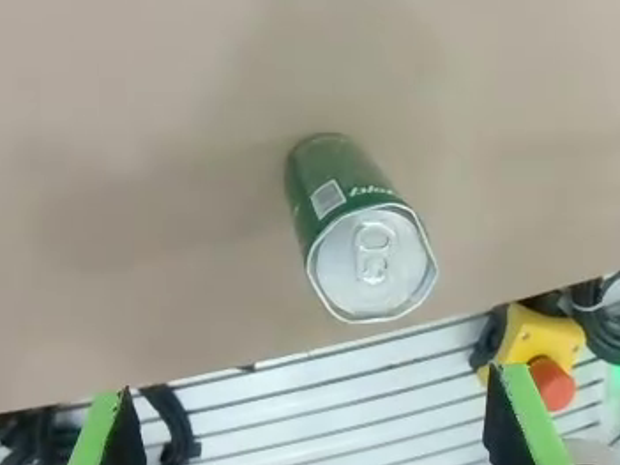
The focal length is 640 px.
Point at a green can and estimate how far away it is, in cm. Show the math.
Location: (368, 257)
Opposite edges: (301, 243), (412, 208)
Size in pixels = sqrt((412 - 301)^2 + (243 - 208)^2) = 116 px
Real size ≈ 4.6 cm
Depth = focal length * real size / size in pixels = 640 * 4.6 / 116 = 25.4 cm
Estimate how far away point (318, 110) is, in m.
0.359
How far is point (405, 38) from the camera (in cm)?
34.9
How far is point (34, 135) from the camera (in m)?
0.347
